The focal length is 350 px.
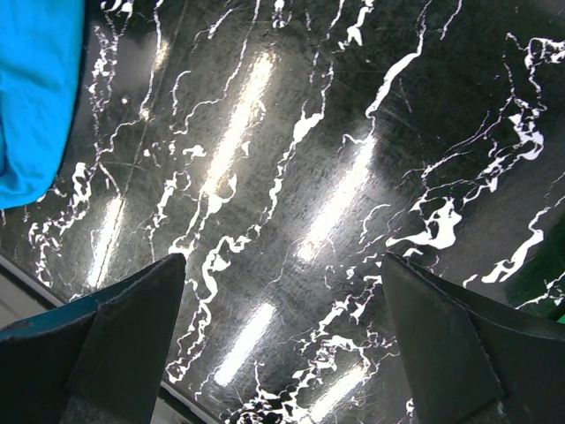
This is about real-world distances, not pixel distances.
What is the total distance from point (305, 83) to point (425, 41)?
0.083 meters

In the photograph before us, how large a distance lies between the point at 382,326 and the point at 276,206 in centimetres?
13.8

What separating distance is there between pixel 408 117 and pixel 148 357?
0.211m

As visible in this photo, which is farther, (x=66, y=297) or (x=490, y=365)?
(x=66, y=297)

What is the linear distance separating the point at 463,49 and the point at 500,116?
0.048 meters

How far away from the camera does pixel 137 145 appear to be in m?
0.320

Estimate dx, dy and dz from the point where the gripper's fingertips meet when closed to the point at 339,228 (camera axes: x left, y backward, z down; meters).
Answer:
(-0.045, -0.131, -0.009)

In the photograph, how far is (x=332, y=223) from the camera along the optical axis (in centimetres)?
28.1

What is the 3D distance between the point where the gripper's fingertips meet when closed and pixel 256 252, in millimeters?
169

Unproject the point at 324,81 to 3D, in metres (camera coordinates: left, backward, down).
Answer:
(-0.027, -0.245, -0.095)

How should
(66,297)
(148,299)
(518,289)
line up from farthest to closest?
(66,297) > (518,289) > (148,299)

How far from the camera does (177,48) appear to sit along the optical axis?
0.898 ft

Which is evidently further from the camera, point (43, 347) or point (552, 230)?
point (552, 230)

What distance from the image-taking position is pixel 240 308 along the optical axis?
34.7cm

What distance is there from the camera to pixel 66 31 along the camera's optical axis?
0.957 ft

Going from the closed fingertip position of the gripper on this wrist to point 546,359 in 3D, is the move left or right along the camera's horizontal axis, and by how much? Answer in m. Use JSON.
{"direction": "right", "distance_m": 0.045}

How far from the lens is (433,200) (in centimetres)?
24.8

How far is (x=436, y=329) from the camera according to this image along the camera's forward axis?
9.7cm

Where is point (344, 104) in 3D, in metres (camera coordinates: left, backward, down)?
(-0.042, -0.246, -0.079)

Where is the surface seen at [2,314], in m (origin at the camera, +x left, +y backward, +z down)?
(0.421, -0.507, 0.147)

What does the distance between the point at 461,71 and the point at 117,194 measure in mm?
319

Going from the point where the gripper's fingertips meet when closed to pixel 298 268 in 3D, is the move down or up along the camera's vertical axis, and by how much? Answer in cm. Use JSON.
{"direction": "down", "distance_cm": 2.7}

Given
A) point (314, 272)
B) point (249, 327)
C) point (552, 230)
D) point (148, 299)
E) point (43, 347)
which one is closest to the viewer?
point (43, 347)

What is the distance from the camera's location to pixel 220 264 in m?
0.335

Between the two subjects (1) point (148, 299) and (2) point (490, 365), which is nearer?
(2) point (490, 365)

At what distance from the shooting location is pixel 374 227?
0.270 meters

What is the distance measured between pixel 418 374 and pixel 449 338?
28 mm
